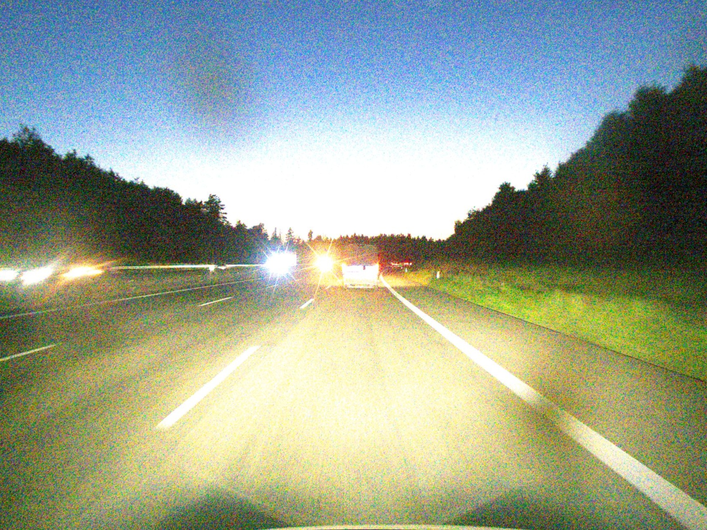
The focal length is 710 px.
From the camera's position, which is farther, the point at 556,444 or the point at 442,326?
the point at 442,326

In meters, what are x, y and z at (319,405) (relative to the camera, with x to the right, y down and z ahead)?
(-0.37, 1.45, 7.76)

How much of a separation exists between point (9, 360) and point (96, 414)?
4531 mm

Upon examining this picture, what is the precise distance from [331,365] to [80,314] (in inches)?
459

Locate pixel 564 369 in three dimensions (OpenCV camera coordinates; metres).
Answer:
(3.19, 1.50, 10.77)

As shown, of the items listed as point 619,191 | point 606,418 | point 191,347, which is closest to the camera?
point 606,418

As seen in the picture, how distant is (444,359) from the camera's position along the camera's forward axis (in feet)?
38.6

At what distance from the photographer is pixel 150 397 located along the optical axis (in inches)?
323

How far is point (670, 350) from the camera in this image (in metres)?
11.8

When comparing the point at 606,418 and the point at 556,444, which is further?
the point at 606,418

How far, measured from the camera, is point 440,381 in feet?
31.5

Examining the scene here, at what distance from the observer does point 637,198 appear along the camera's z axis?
35.0 metres

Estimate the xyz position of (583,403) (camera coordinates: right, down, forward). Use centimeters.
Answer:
(261, 150, 807)

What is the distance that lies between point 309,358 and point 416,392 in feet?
11.1

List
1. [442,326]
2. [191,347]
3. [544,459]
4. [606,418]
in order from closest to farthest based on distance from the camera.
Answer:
1. [544,459]
2. [606,418]
3. [191,347]
4. [442,326]

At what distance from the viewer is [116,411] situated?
24.3 feet

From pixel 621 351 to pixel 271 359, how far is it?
260 inches

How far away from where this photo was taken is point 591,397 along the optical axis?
27.7 ft

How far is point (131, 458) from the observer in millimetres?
5576

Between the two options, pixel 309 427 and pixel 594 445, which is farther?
pixel 309 427

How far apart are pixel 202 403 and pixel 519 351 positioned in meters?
6.86

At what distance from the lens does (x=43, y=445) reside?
601 cm

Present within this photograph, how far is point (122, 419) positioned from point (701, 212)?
74.2ft
